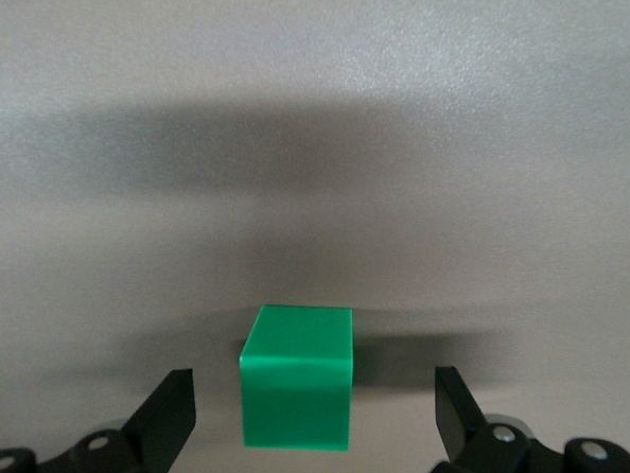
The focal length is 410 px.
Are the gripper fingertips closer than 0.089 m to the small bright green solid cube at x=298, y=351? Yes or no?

Yes.

